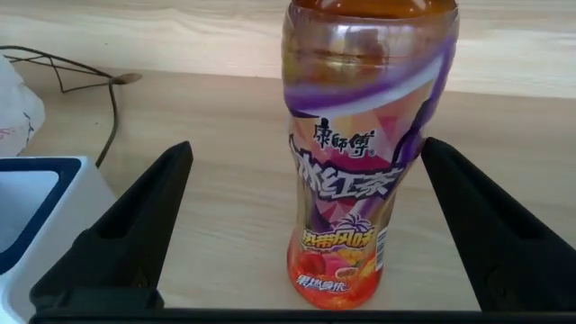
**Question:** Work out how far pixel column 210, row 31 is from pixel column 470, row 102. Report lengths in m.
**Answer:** ~0.400 meters

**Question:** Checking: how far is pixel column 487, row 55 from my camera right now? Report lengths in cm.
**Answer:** ~39.0 centimeters

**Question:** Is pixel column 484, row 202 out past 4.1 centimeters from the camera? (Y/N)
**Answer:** Y

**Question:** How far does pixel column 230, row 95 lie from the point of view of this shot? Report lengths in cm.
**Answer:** ~44.9 centimeters

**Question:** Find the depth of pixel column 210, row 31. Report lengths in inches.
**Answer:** ~18.6 inches

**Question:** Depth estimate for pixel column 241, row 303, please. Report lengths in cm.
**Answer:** ~20.5 centimeters

